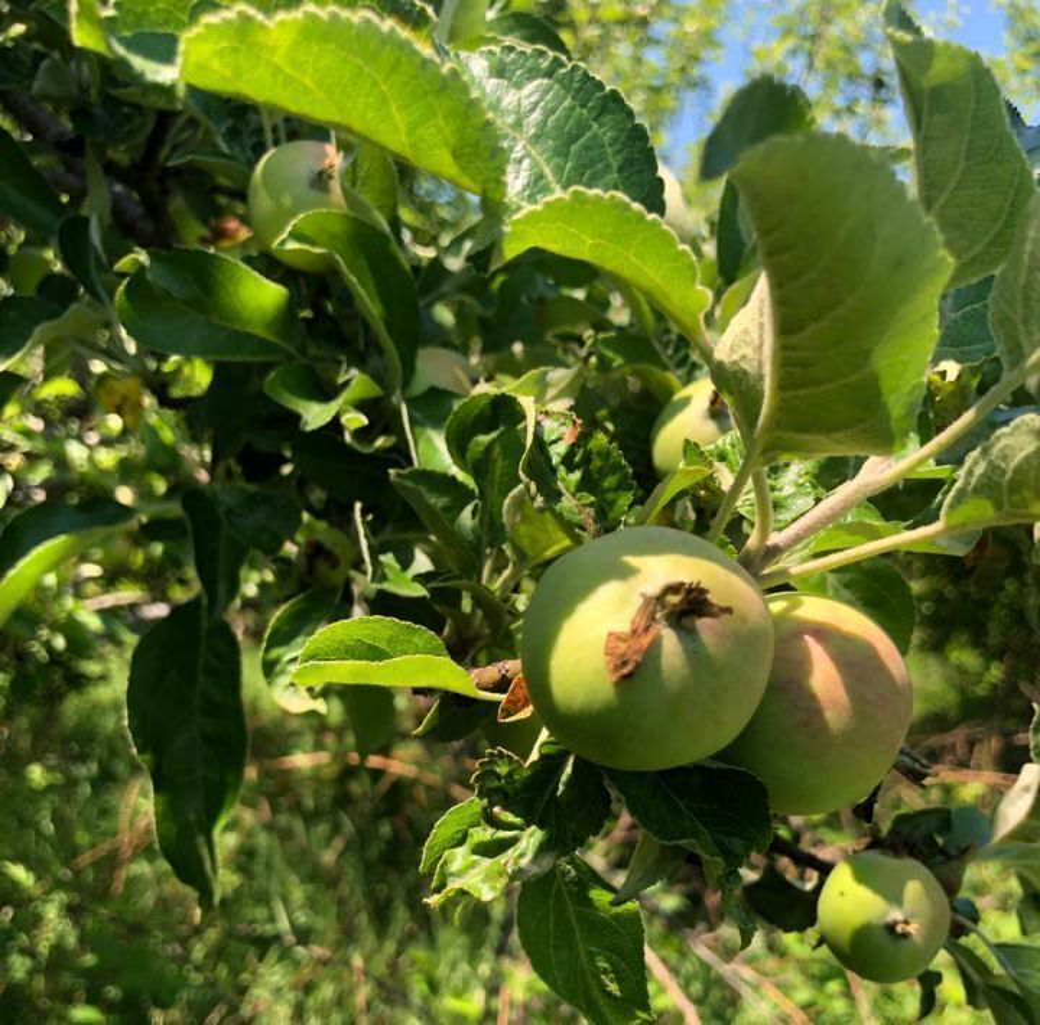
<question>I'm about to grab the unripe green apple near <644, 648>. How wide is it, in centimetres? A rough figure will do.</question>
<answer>4 centimetres</answer>
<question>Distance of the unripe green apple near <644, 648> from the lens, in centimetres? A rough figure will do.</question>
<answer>27 centimetres</answer>
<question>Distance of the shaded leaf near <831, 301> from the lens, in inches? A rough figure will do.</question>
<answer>10 inches</answer>
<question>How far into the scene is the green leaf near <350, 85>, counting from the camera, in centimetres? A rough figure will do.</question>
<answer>30 centimetres</answer>
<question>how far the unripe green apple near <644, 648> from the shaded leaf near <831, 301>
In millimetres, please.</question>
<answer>66 millimetres</answer>
